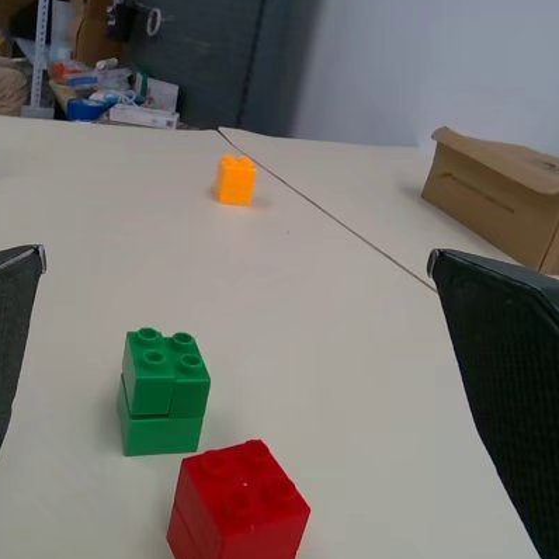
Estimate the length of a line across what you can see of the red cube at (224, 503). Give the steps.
Actual size ≈ 4.4 cm
Endpoints: (173, 503), (306, 503)
Size in pixels = 306 - 173 = 133 px
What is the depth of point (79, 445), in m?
0.226
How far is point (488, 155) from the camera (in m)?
0.567
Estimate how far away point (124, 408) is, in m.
0.231
